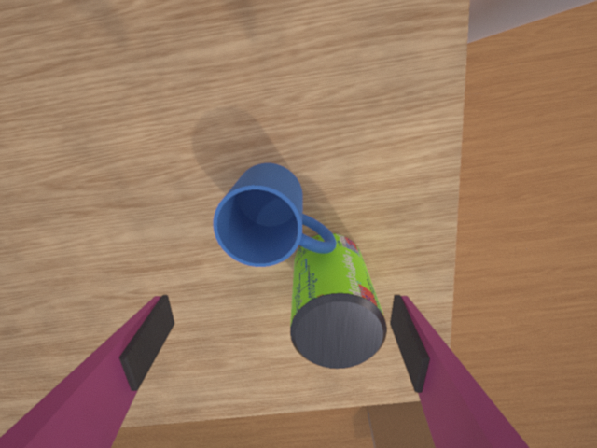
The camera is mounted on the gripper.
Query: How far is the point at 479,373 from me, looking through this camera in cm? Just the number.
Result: 131.1
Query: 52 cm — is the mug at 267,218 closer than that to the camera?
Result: Yes
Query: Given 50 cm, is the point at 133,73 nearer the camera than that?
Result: Yes
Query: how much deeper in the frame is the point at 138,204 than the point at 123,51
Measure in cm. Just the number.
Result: 5.4
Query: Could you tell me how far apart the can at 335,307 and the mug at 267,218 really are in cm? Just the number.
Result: 12.4
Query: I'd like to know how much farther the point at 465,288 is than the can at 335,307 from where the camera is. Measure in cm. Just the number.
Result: 92.4
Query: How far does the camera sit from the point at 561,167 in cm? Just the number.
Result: 94.4
